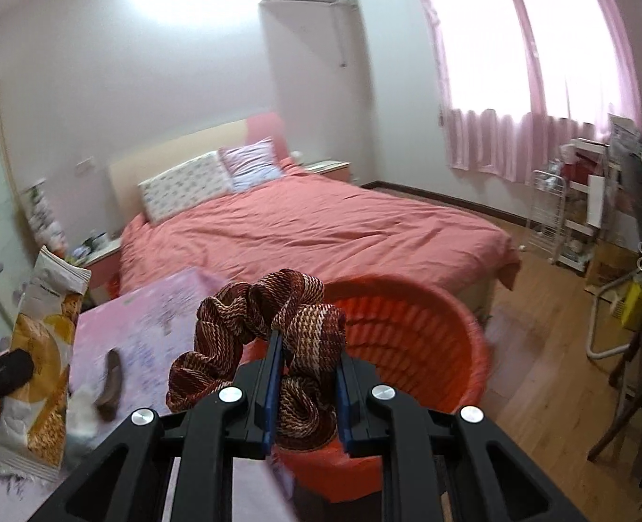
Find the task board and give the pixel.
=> not found
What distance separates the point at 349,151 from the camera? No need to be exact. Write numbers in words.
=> two hundred eighty-five centimetres
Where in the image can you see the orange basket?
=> 426,337
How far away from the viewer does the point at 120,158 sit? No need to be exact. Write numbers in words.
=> one hundred seventy-three centimetres
